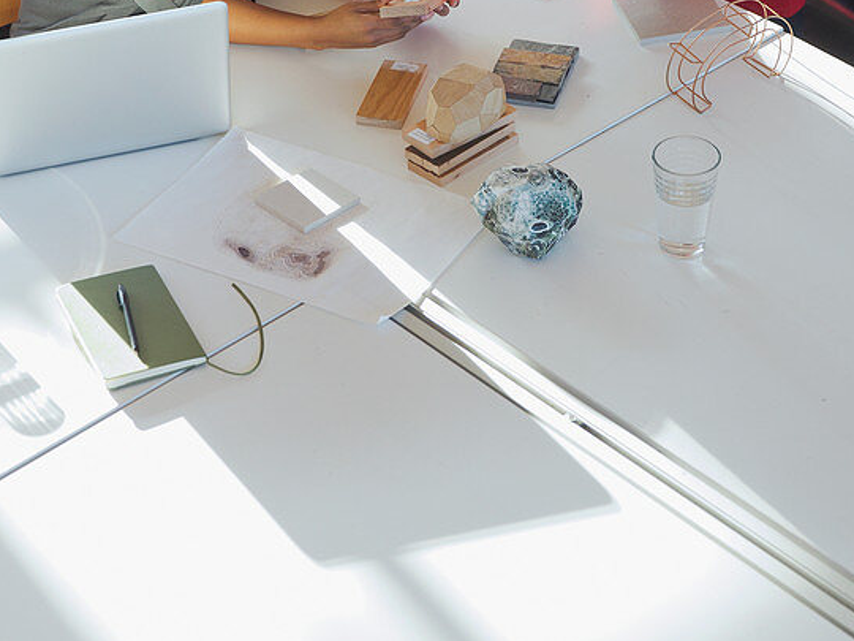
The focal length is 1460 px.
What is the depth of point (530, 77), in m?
2.289
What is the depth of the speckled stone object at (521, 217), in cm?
192.6
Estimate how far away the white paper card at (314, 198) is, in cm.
205.7
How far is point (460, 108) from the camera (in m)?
2.117
